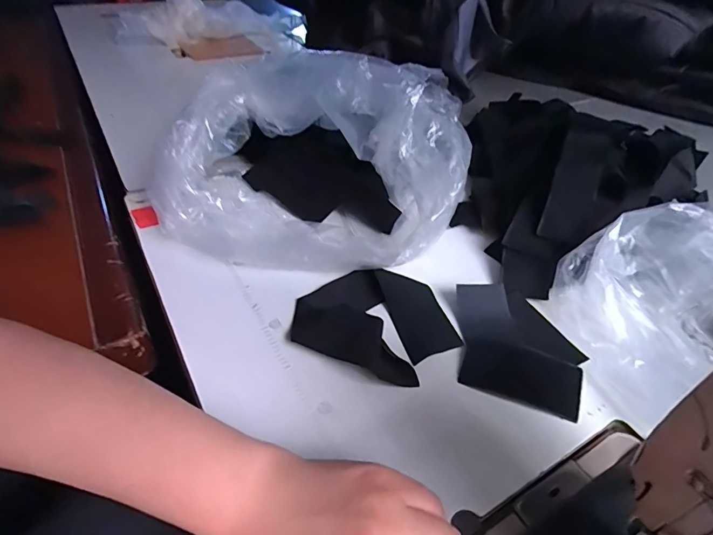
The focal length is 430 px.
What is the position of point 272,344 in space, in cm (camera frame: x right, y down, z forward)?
(-7.8, 7.1, 39.7)

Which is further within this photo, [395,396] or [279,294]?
[279,294]

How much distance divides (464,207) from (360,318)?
0.871 ft

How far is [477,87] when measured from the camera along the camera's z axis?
1.018 meters

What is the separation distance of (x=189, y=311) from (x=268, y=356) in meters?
0.097

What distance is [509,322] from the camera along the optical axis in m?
0.417

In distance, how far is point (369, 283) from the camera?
0.451 meters

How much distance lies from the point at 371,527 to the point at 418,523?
29mm

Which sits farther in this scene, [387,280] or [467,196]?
[467,196]

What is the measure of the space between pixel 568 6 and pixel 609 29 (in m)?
0.098

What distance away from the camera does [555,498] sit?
1.001ft

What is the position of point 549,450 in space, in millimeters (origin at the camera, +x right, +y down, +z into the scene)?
(148, 141, 332)

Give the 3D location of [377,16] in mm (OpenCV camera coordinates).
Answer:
(43, -522, 898)

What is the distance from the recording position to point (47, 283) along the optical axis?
55.6 centimetres

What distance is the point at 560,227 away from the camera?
476 mm

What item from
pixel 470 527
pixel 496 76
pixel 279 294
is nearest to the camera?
pixel 470 527

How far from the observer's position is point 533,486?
12.23 inches

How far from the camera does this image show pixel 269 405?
35.6 centimetres

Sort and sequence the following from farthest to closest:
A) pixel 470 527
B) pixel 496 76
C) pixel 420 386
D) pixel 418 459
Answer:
1. pixel 496 76
2. pixel 420 386
3. pixel 418 459
4. pixel 470 527

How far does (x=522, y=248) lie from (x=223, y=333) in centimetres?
32.8

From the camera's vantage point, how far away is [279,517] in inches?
9.20

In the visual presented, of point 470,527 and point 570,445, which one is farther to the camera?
point 570,445

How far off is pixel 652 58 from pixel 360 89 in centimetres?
77.6
